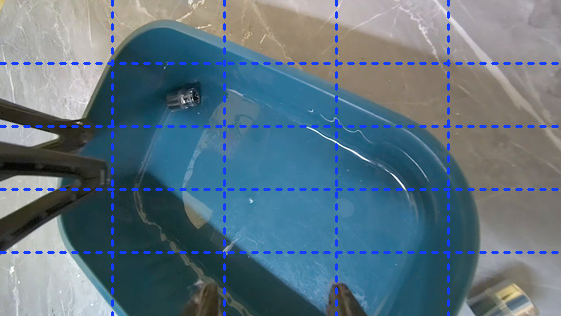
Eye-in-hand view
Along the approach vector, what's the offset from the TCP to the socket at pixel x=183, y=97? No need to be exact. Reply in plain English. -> Looks like 16 centimeters.
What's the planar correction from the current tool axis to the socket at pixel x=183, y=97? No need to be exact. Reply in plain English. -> Slide 7 centimeters to the left and 2 centimeters up.
